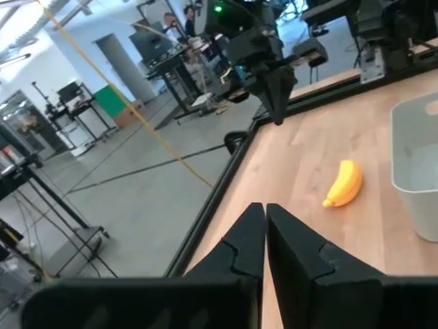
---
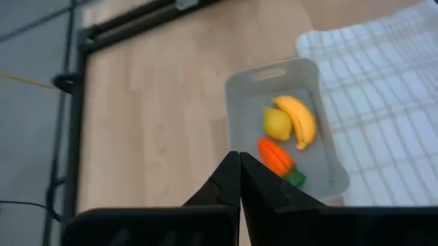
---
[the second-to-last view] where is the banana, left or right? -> right
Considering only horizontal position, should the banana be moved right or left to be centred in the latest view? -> left
